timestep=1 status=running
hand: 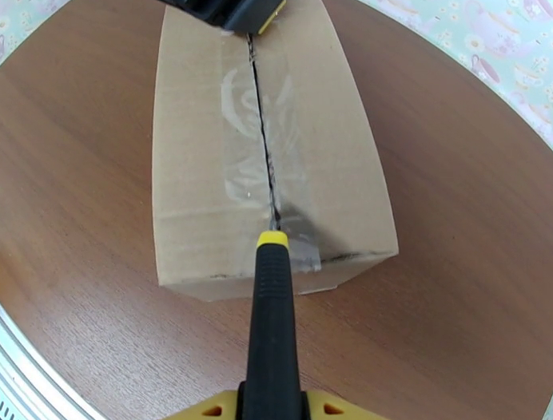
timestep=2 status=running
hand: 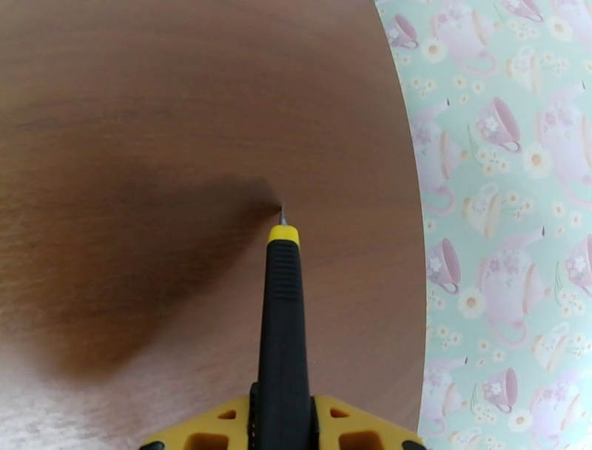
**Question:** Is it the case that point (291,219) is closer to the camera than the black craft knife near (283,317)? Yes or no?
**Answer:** No.

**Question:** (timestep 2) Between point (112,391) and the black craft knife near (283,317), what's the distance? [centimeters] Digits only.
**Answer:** 8.6

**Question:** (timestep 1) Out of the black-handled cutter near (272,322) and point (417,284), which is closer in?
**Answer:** black-handled cutter near (272,322)

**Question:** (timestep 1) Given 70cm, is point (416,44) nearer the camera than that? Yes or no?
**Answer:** Yes.

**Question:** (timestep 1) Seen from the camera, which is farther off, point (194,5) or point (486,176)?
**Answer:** point (486,176)

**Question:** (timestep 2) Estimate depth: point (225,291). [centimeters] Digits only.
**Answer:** 14.8

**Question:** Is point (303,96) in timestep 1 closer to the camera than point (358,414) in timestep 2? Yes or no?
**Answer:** No.

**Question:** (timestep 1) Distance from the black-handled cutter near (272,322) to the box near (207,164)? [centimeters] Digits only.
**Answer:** 11.3

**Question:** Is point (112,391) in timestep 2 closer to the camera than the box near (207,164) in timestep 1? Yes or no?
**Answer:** Yes.

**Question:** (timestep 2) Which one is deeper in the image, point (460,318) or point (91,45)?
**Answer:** point (460,318)

